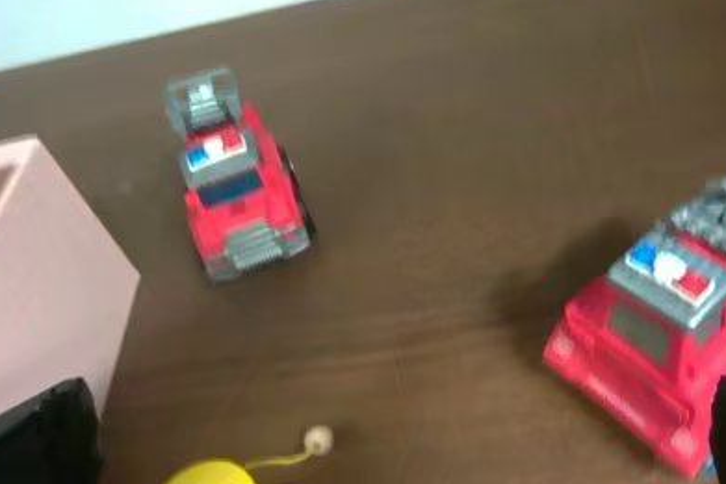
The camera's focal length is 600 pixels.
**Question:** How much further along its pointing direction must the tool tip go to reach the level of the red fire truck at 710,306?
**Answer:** Approximately 7.7 cm.

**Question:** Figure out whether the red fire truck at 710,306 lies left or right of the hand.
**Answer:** That's right.

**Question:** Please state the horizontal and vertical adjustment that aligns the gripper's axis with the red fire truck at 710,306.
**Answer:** The gripper should go 9.5 cm right and 3.4 cm down.

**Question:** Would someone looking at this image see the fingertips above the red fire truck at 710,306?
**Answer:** No.

